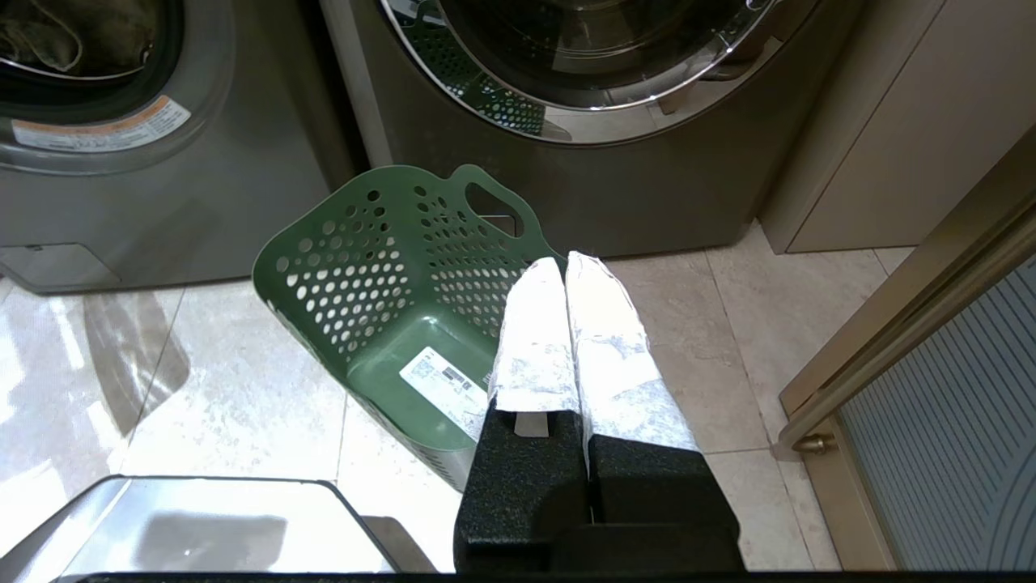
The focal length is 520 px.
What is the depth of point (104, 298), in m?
0.935
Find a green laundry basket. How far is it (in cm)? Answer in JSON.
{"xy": [383, 278], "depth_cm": 81.0}
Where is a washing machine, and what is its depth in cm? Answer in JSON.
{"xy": [624, 104], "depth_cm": 67.8}
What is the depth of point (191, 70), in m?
0.642
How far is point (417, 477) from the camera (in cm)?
75.2
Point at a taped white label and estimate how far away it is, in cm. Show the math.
Location: (437, 379)
Edge pixels: (437, 407), (465, 375)
Size in the image = √((465 - 437)² + (407 - 375)²) = 43 px
Actual size ≈ 6.7 cm
Distance from the camera = focal length × actual size / size in the image = 520 × 6.7 / 43 = 81.0 cm
